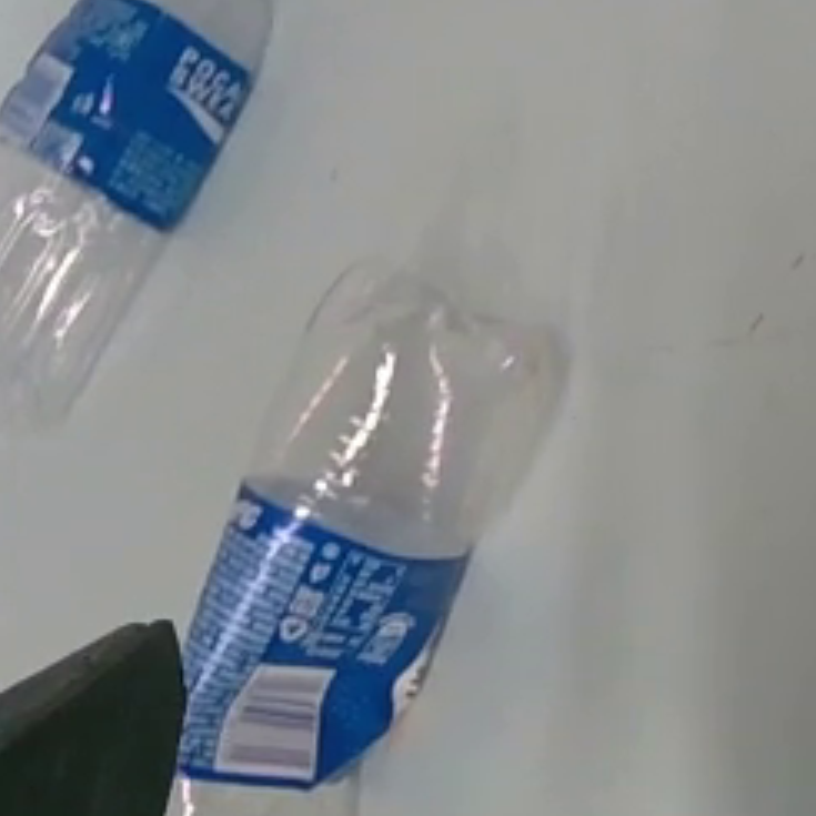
Suppose a fan blew on the barcode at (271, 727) from the side that faces the centre of the picture. Which way would it get pushed, left or right?
left
In a left-right flipped copy of this picture, which side would the barcode be on relative to the blue-labelled bottle at (411, 411), left or right?
right
